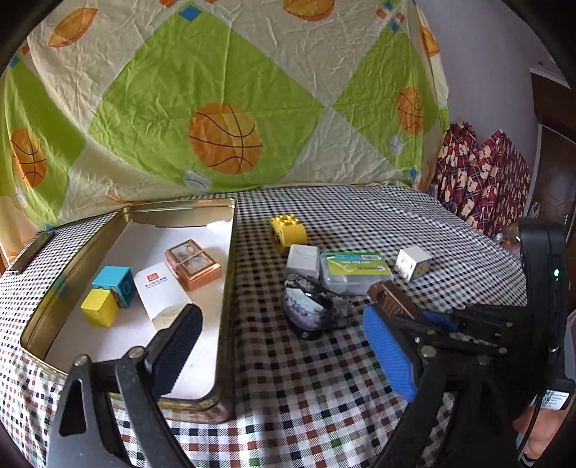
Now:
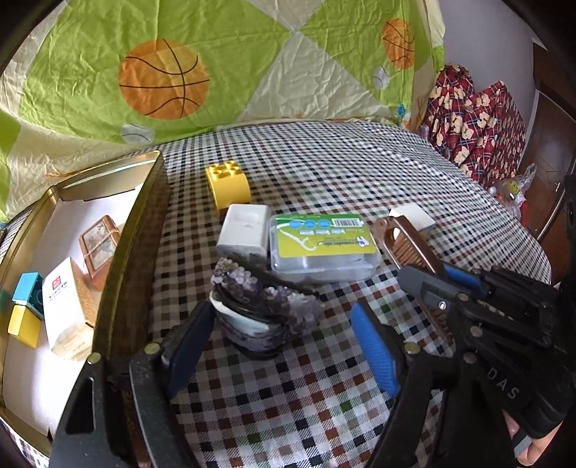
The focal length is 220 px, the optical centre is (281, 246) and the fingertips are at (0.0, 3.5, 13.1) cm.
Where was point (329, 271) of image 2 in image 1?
[360, 285]
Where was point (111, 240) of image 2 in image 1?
[202, 256]
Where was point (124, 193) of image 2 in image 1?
[195, 227]
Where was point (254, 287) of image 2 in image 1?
[312, 290]
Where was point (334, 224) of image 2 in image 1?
[363, 258]
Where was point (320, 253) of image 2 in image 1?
[355, 273]
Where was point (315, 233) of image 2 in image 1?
[351, 262]
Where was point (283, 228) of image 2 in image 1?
[331, 258]
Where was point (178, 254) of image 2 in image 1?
[254, 273]
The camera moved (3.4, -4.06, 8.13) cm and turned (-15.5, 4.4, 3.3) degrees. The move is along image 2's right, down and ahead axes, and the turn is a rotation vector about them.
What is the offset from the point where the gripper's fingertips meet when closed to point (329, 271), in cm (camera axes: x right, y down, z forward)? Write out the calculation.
Match in image 1: (360, 285)
Lens distortion: small
Corrected for the turn = (360, 285) rotated by (15.5, -4.4, -3.3) degrees = (341, 221)
Parallax in y = 221 - 271 = -50 px
Pixels from centre = 221 - 246 = -25 px
Depth = (focal length × move down - pixels from centre × move ahead) / parallax = (220 × (-4.06) - (-25) × 8.13) / (-50) = (-893.2 - (-203.25)) / (-50) = -689.95 / (-50) = 13.8 cm
Right of the camera = (x - centre x) × depth / focal length = (329 - 281) × 13.8 / 220 = 3.0 cm
Down from the camera = (y - centre y) × depth / focal length = (271 - 246) × 13.8 / 220 = 1.6 cm
Offset = (right, down, depth) - fingertips = (3.0, 1.6, 13.8) - (0.0, 3.5, 13.1) = (3.0, -1.9, 0.7) cm
Between the fingers? maybe
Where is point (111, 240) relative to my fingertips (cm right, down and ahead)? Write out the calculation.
Match in image 1: (202, 256)
Lens distortion: too large to triangulate
Depth ≈ 14.5 cm
Right of the camera ≈ -14.3 cm
Down from the camera ≈ -0.5 cm
Offset = (right, down, depth) - fingertips = (-14.3, -0.5, 14.5) - (0.0, 3.5, 13.1) = (-14.3, -4.0, 1.4) cm
Between the fingers? no
